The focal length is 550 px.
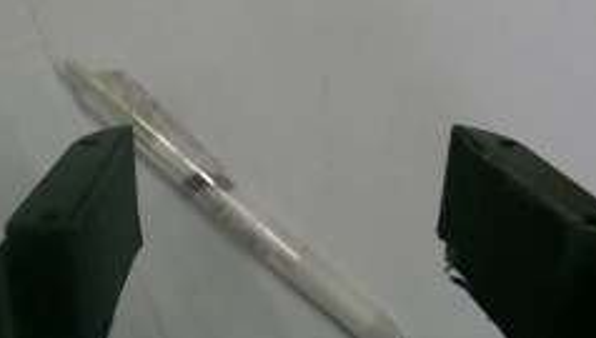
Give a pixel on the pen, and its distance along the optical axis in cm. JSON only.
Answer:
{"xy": [239, 211], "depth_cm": 17.1}

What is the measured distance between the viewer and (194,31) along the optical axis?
18.7cm

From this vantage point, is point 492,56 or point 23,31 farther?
point 492,56

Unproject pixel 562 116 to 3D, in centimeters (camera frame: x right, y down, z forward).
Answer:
(10.9, -2.2, 23.7)

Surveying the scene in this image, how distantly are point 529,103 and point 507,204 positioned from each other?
0.534 ft

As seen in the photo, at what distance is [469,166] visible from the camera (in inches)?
3.76

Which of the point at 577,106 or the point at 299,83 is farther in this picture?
the point at 577,106

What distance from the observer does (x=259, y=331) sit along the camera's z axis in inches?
6.91

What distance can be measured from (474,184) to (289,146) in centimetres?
10.3

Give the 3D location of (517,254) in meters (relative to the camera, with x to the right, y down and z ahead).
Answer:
(0.032, 0.012, 0.084)

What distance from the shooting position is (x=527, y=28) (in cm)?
24.1

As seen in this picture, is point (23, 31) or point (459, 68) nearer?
point (23, 31)

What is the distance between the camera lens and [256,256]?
179 mm

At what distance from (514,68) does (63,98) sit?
178 mm

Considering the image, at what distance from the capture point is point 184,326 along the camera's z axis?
0.17 m

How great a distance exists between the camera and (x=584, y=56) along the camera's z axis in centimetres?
24.9

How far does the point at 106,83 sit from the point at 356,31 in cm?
9.7

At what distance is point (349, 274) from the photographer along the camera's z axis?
0.624 ft
